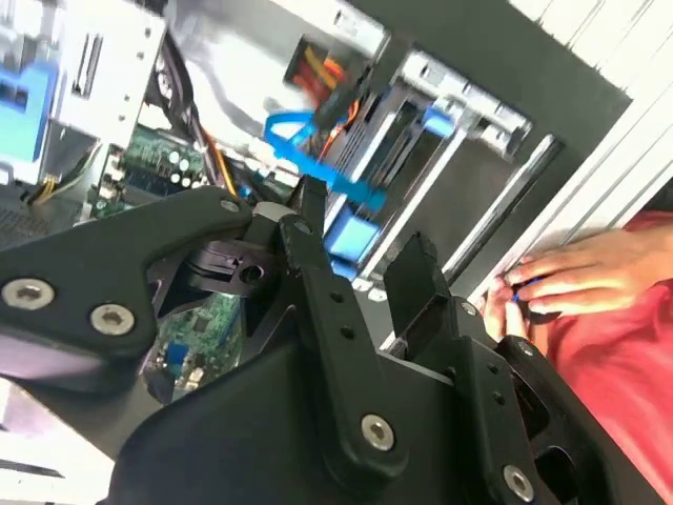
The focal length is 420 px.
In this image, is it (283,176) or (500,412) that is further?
(283,176)

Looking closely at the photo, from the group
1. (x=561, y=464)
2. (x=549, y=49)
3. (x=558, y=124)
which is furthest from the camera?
(x=558, y=124)

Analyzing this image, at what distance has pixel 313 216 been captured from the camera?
132 mm

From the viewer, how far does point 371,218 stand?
25.5 centimetres

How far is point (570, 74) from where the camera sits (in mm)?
201

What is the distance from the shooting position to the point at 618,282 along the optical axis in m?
0.437

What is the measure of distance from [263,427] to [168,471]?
15mm

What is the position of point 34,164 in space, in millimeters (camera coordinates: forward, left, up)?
(199, 145, 42)

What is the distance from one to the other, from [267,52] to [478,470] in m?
0.340

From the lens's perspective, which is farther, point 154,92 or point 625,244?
point 625,244

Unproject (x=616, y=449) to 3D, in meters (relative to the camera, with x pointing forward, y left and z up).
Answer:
(0.089, -0.061, -0.043)

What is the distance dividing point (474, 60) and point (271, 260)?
5.75 inches

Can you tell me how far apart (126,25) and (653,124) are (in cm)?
48.7

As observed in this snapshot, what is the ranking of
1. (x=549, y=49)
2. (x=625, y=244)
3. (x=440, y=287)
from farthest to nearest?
(x=625, y=244) > (x=549, y=49) > (x=440, y=287)

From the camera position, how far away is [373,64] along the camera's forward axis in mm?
195

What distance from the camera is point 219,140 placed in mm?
367

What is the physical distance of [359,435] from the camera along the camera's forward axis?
0.061 meters

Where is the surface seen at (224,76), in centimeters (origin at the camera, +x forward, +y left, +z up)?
(33.9, 9.0, 14.2)

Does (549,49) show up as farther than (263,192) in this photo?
No

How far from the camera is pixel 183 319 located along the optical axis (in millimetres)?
451

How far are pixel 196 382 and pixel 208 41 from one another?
348 millimetres

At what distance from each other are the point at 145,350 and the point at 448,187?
0.292 m

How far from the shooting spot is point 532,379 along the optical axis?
4.16 inches
